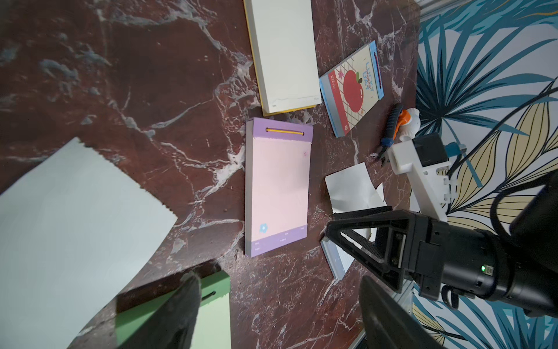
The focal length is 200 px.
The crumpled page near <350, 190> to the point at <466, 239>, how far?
~16.5 cm
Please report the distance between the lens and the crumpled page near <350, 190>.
~33.7 cm
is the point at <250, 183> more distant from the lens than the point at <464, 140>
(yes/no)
No
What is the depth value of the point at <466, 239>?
~18.5 cm
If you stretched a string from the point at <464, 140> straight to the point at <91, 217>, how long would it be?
~75.0 cm
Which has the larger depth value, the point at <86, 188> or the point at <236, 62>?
The point at <236, 62>
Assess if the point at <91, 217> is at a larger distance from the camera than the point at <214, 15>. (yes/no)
No
